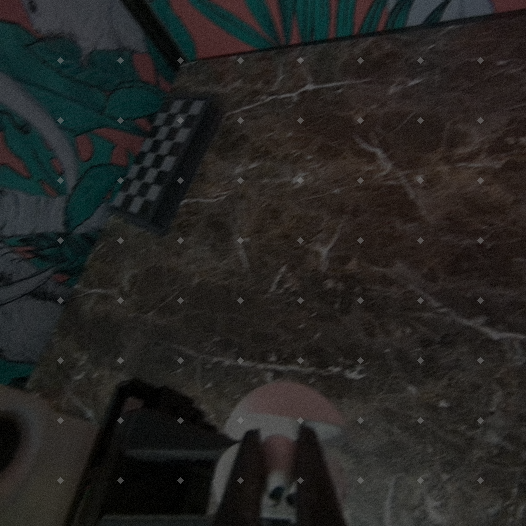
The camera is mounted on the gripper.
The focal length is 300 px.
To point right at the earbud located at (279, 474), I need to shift 0.1 inches right and 0.2 inches down.
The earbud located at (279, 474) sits 3.6 inches from the camera.
